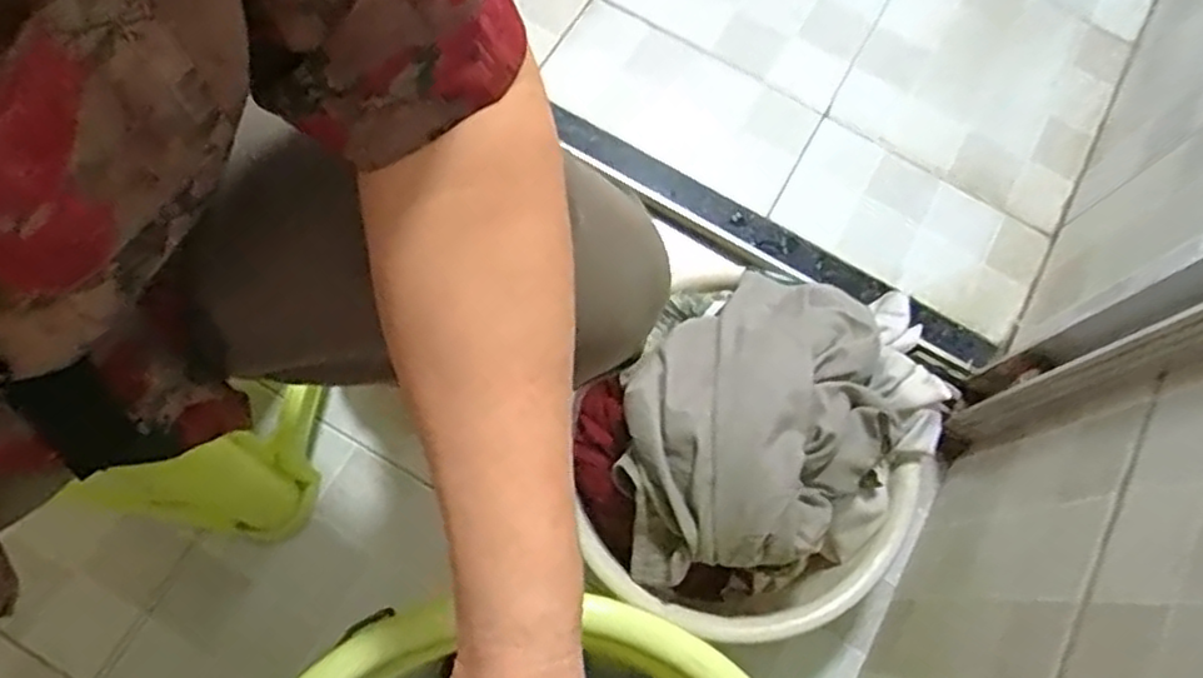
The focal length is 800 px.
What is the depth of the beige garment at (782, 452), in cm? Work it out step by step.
Endpoints: (624, 395), (952, 395)
True span ≈ 26.6 cm
Apparent span = 952 - 624 = 328 px
Distance = focal length · true span / apparent span = 800 · 26.6 / 328 = 64.9 cm
